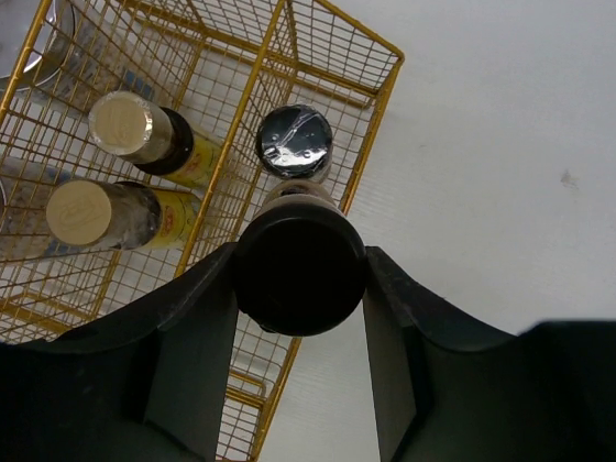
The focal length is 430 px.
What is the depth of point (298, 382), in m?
0.359
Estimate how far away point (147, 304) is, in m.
0.091
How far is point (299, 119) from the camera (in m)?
0.225
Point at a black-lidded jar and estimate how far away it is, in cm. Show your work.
Location: (295, 134)
Edges: (256, 139), (332, 144)
Size in pixels = √((332 - 256)² + (144 - 139)²) = 76 px
Actual size ≈ 4.0 cm
Distance from the camera = focal length × actual size / size in pixels = 430 × 4.0 / 76 = 22.6 cm
